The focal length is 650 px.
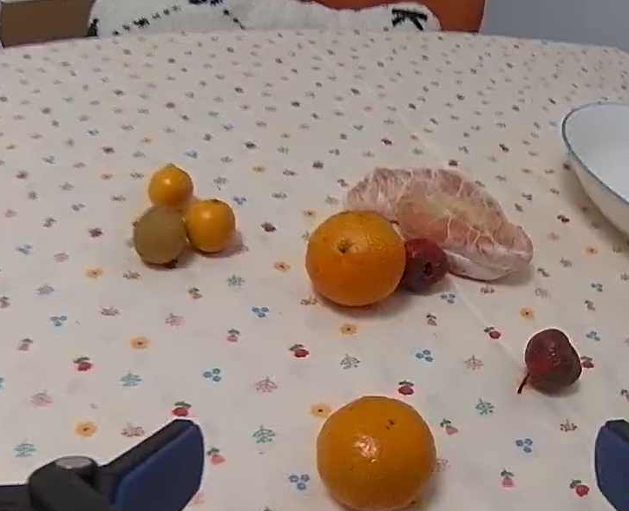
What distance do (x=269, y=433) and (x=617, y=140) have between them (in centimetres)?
34.6

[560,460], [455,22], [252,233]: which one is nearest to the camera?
[560,460]

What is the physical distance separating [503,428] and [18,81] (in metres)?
0.431

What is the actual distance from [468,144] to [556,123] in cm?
11.2

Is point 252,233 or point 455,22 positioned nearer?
point 252,233

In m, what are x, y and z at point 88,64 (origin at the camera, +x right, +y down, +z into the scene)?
(-0.188, -0.155, 0.492)

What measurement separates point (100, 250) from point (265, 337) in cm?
9.9

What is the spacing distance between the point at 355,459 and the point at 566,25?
155.7cm

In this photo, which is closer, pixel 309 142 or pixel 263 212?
pixel 263 212

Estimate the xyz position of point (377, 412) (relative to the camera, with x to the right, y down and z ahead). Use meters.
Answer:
(0.020, 0.051, 0.205)

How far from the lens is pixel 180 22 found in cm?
80.1

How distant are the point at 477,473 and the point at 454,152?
253mm

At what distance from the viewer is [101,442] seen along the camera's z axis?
0.221 m

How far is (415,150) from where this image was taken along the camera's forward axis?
1.385 ft

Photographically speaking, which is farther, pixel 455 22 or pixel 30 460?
pixel 455 22

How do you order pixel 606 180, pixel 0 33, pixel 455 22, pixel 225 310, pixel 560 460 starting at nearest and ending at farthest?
pixel 560 460 < pixel 225 310 < pixel 606 180 < pixel 455 22 < pixel 0 33

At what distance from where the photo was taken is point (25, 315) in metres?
0.268

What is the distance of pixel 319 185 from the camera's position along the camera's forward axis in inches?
14.72

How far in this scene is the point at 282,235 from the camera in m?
0.333

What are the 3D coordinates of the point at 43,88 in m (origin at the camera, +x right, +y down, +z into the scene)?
(-0.210, -0.127, 0.454)

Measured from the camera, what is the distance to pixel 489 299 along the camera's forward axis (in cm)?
30.7

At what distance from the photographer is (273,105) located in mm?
455

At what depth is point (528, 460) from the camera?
0.231 metres
